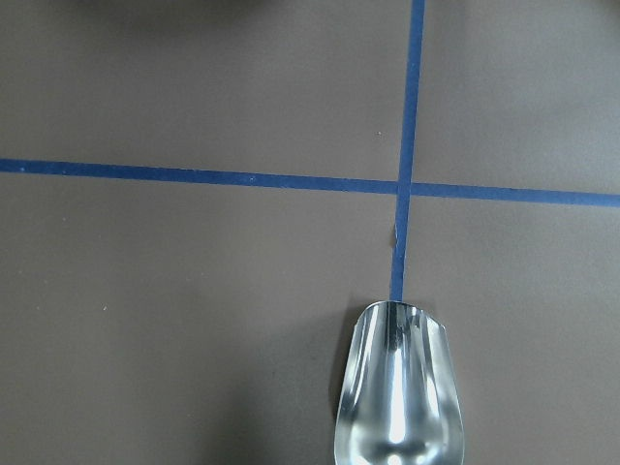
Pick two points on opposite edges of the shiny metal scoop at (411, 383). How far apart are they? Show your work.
True size ~ 8.7 cm
Endpoints: (343, 383), (454, 383)
Size in the image = 454 - 343 = 111 px
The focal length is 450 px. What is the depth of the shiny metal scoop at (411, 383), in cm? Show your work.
Depth = focal length * true size / size in the image = 450 * 8.7 / 111 = 35.3 cm
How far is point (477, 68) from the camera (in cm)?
34.7
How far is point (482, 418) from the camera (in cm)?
36.6
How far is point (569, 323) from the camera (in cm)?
36.5
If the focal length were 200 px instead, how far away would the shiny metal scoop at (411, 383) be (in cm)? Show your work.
Depth = focal length * true size / size in the image = 200 * 8.7 / 111 = 15.7 cm
